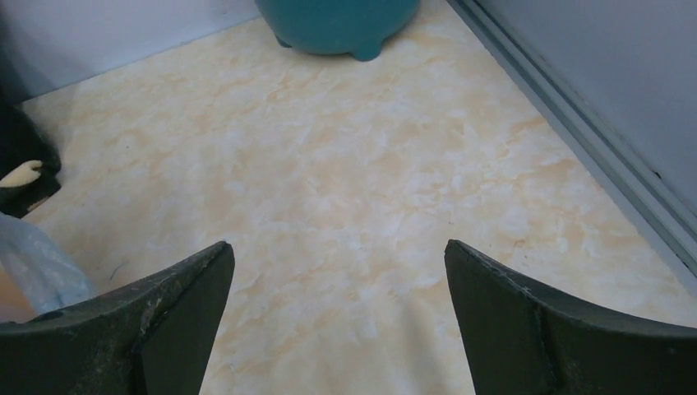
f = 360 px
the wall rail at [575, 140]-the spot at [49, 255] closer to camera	The spot at [49, 255]
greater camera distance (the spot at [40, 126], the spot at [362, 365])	The spot at [40, 126]
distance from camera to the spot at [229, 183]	36 cm
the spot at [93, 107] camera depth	47 cm
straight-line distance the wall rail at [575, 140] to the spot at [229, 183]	32 cm
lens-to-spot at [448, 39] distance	40 cm
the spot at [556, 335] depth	7 cm
